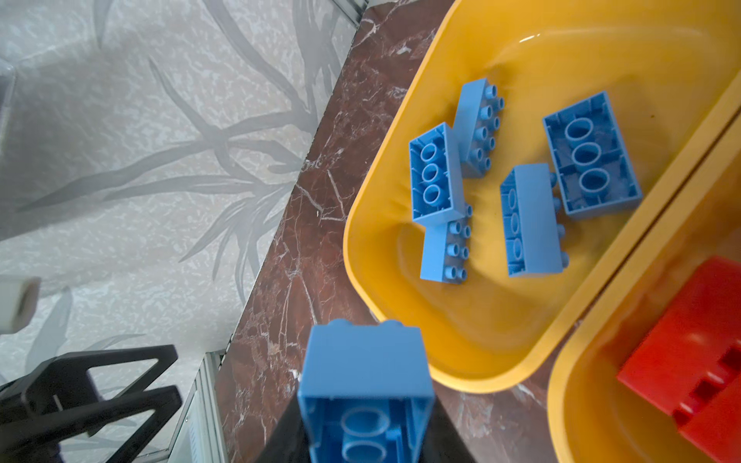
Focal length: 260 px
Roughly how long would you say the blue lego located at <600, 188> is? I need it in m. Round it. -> 0.07 m
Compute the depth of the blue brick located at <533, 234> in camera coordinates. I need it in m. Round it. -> 0.15 m
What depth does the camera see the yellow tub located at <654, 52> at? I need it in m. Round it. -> 0.15 m
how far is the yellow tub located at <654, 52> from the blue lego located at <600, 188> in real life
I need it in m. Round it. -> 0.09 m
